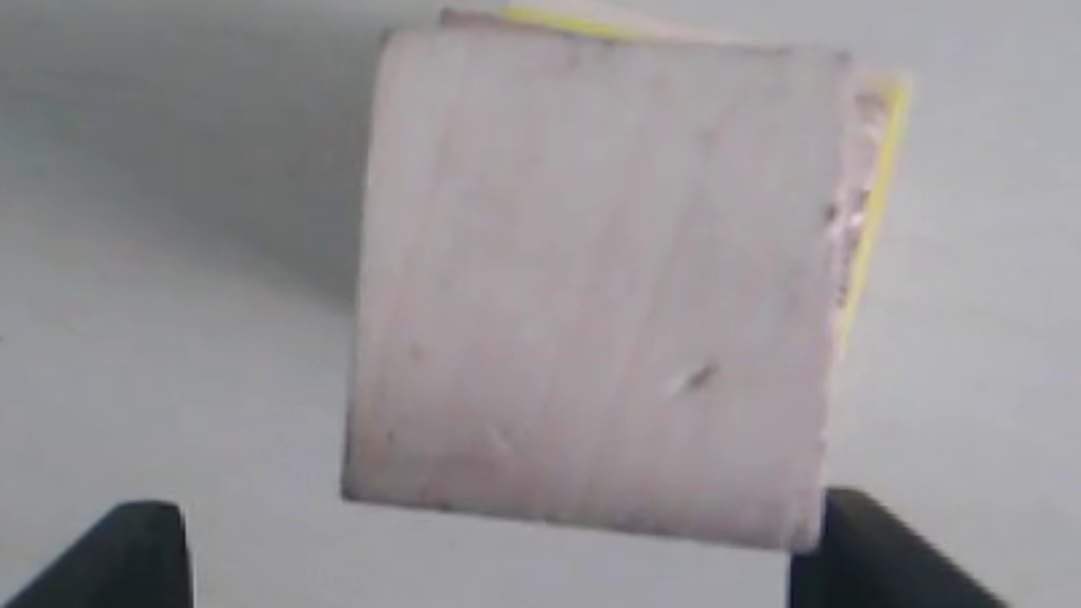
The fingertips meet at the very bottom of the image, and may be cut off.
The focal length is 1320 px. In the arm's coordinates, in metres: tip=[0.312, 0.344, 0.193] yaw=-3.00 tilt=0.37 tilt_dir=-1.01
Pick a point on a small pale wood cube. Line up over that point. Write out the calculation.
Small pale wood cube: at (595, 343)
Where the gripper would land: (596, 341)
Offset right in the picture ≈ 0.009 m
Offset up in the picture ≈ 0.025 m
Picture right, in the arm's axes = (cos(yaw), sin(yaw)) = (cos(-3.00), sin(-3.00)) = (-0.990, -0.141)
Picture up, in the arm's axes = (-sin(yaw), cos(yaw)) = (0.141, -0.990)
Move = offset right × picture right + offset up × picture up = 0.009 × (-0.990, -0.141) + 0.025 × (0.141, -0.990) = (-0.005, -0.026) m
New position = tip + move = (0.312, 0.344) + (-0.005, -0.026) = (0.307, 0.318) m
Distance to move = √((-0.005)² + (-0.026)²) = 0.026 m
Lined up to begin with (within 0.02 m)? 0.026 ≥ 0.02, so no
